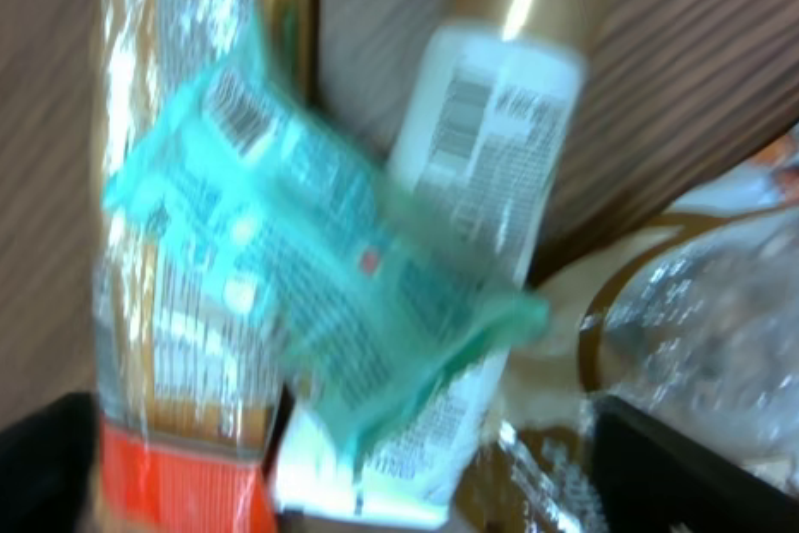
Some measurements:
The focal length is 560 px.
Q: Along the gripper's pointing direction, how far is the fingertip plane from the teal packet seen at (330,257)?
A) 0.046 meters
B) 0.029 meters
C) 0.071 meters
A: C) 0.071 meters
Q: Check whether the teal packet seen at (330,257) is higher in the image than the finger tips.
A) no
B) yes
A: B) yes
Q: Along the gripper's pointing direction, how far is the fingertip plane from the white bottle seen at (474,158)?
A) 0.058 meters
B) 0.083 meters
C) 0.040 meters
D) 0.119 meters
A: B) 0.083 meters
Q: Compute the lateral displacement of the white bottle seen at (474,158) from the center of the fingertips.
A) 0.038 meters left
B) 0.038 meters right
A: B) 0.038 meters right
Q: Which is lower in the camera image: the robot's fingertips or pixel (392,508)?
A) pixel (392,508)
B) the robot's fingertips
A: A) pixel (392,508)
